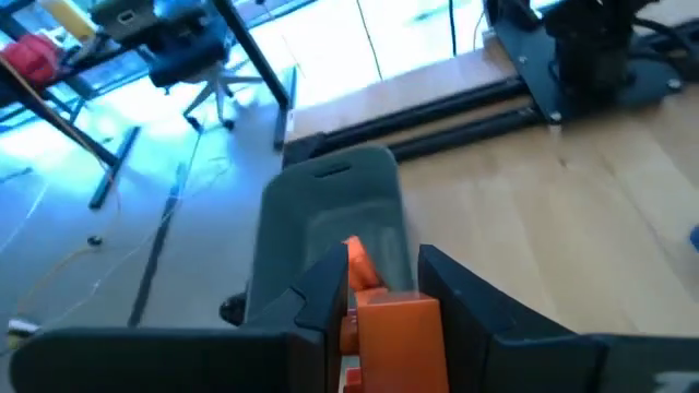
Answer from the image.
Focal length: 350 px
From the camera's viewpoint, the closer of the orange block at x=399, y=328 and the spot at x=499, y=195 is the orange block at x=399, y=328.
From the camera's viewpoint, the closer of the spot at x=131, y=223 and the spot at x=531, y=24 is the spot at x=531, y=24.
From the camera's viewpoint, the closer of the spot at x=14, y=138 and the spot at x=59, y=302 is the spot at x=59, y=302.
